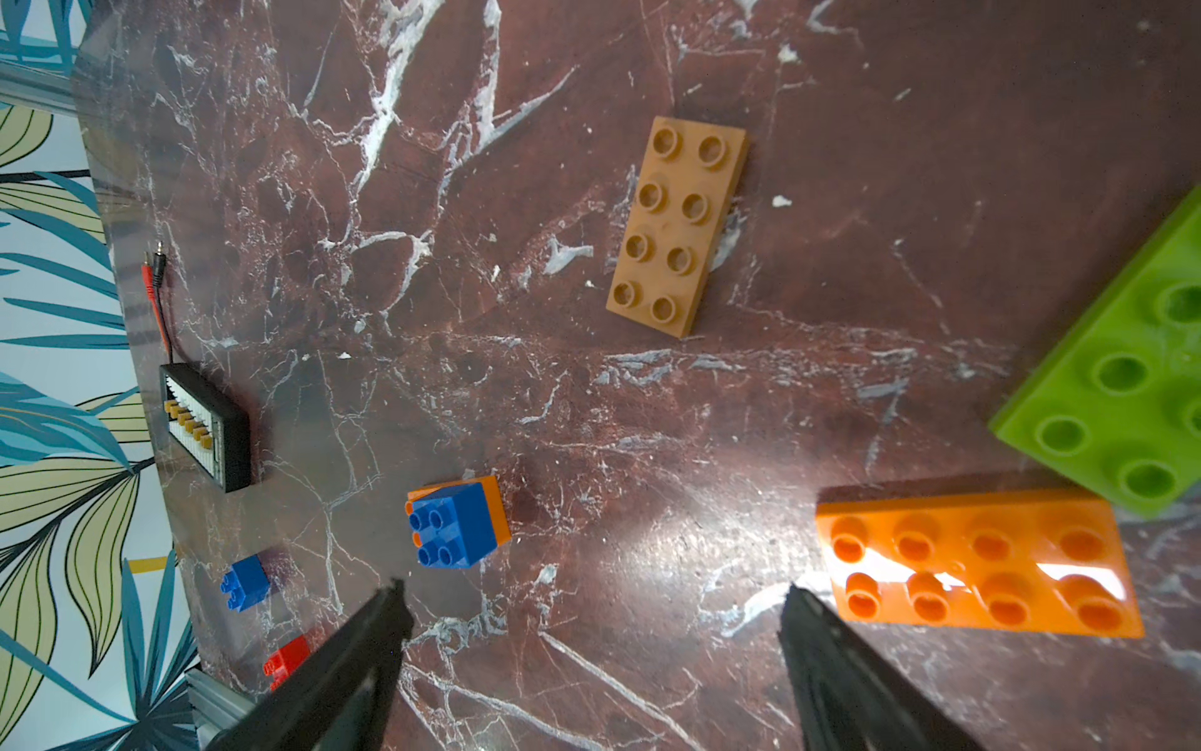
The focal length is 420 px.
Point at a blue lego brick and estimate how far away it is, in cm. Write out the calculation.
Location: (452, 520)
Edges: (420, 536), (491, 519)
Span in the image = √((491 − 420)² + (536 − 519)²) = 73 px
Physical span ≈ 3.6 cm
Depth = focal length × physical span ÷ span in the image = 420 × 3.6 ÷ 73 = 20.7 cm
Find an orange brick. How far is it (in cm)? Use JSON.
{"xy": [1015, 561], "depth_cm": 11.1}
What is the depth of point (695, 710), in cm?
17.5
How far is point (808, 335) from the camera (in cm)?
13.6
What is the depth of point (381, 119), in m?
0.229
